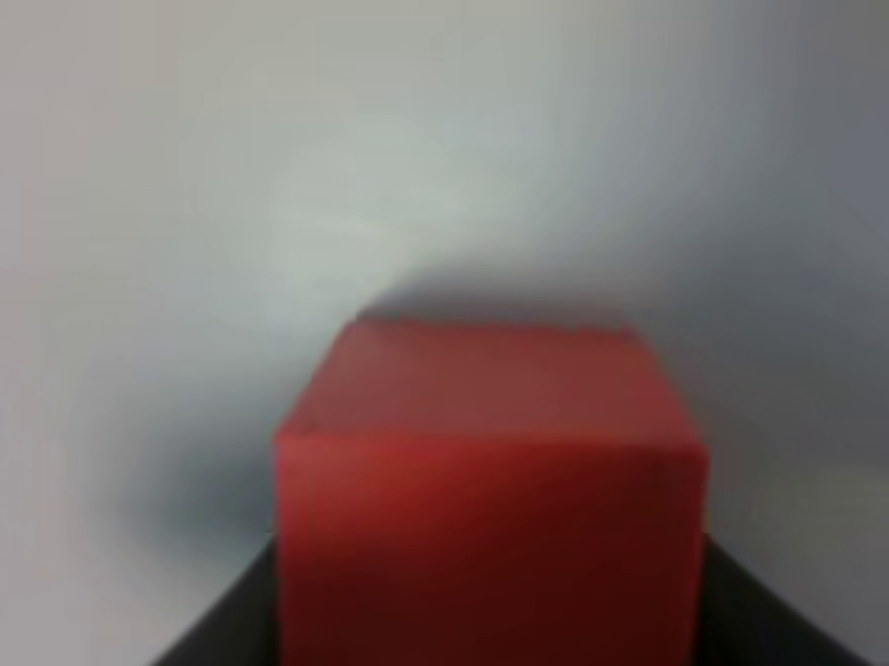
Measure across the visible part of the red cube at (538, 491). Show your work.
Physical size ≈ 4.3 cm
Edges: (275, 491), (703, 491)
Apparent size = 703 − 275 = 428 px
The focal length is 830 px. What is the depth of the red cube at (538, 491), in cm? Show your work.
Depth = focal length × physical size ÷ apparent size = 830 × 4.3 ÷ 428 = 8.3 cm
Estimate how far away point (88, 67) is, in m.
0.111
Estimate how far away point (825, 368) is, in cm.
11.0
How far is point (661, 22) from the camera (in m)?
0.101
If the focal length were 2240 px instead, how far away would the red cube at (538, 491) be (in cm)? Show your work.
Depth = focal length × physical size ÷ apparent size = 2240 × 4.3 ÷ 428 = 22.5 cm
